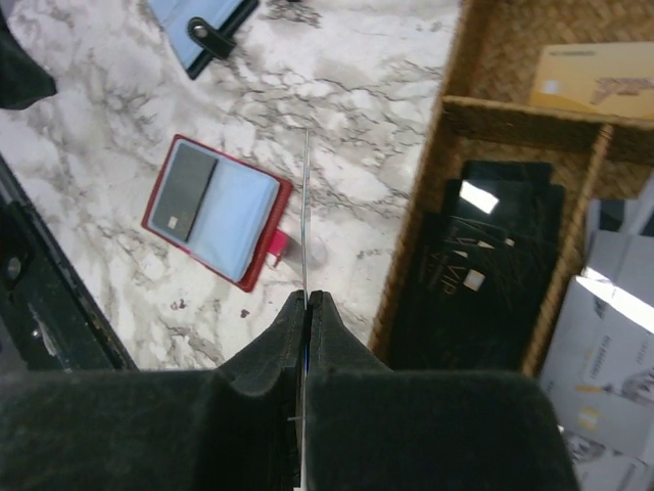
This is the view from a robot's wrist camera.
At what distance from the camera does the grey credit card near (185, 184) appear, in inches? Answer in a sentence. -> The camera sees the grey credit card near (185, 184) at a depth of 15.3 inches.
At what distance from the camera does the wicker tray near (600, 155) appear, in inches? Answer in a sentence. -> The camera sees the wicker tray near (600, 155) at a depth of 7.2 inches.
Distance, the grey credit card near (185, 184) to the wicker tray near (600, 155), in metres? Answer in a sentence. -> The vector from the grey credit card near (185, 184) to the wicker tray near (600, 155) has a length of 0.336 metres.
